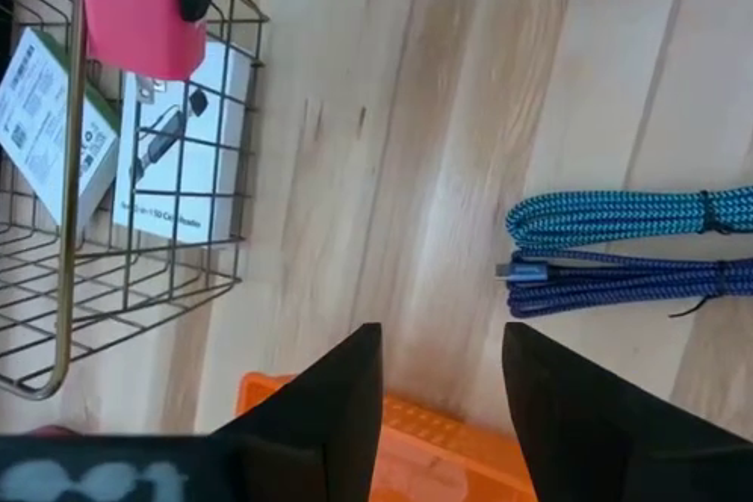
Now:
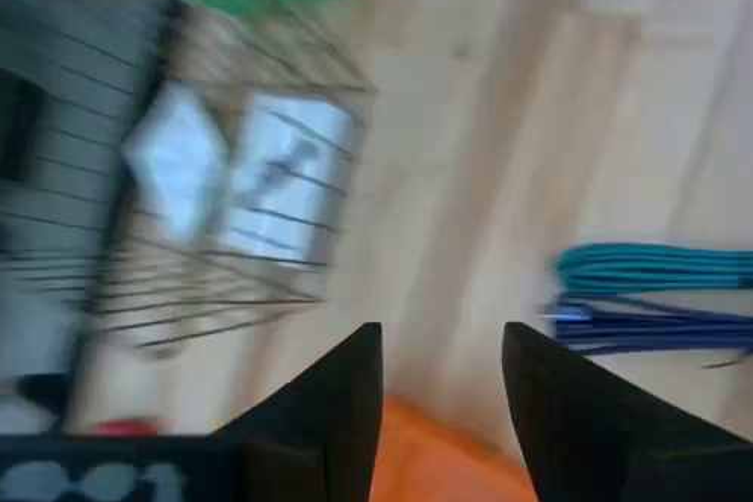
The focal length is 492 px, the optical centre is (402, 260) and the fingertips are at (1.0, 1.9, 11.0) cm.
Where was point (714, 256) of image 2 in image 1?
[675, 199]
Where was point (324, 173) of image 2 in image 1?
[220, 131]
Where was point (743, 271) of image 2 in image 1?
[706, 214]
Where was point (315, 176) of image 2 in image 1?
[210, 137]
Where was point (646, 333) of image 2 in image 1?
[608, 288]
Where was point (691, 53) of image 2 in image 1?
out of view
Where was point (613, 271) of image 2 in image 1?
[569, 223]
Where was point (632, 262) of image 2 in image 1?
[590, 212]
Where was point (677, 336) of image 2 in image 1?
[640, 289]
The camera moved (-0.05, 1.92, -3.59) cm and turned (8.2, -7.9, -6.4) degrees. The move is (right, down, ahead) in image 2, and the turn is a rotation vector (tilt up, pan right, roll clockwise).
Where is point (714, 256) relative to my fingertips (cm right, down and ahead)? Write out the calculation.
Same point in image 1: (675, 199)
Lens distortion: small
Without the rotation = (675, 199) rotated by (-8.2, 7.9, 6.4) degrees = (772, 305)
Parallax in x = 772 - 714 = 58 px
Pixels from centre = 772 - 402 = 370 px
Depth = (focal length × move right - pixels from centre × move ahead) / parallax = (492 × (-0.05) - 370 × (-3.59)) / 58 = (-24.6 - (-1328.3)) / 58 = 1303.7 / 58 = 22.5 cm
Right of the camera ≈ 14.4 cm
Down from the camera ≈ -0.2 cm
Offset = (right, down, depth) - fingertips = (14.4, -0.2, 22.5) - (1.0, 1.9, 11.0) = (13.4, -2.1, 11.5) cm
Would closing now pinch that exact spot? no
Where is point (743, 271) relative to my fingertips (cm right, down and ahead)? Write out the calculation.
Same point in image 1: (706, 214)
Lens distortion: small
Without the rotation = (706, 214) rotated by (-8.2, 7.9, 6.4) degrees = (809, 325)
Parallax in x = 809 - 743 = 66 px
Pixels from centre = 809 - 402 = 407 px
Depth = (focal length × move right - pixels from centre × move ahead) / parallax = (492 × (-0.05) - 407 × (-3.59)) / 66 = (-24.6 - (-1461.13)) / 66 = 1436.53 / 66 = 21.8 cm
Right of the camera ≈ 15.3 cm
Down from the camera ≈ 0.5 cm
Offset = (right, down, depth) - fingertips = (15.3, 0.5, 21.8) - (1.0, 1.9, 11.0) = (14.3, -1.4, 10.8) cm
Would closing now pinch that exact spot? no
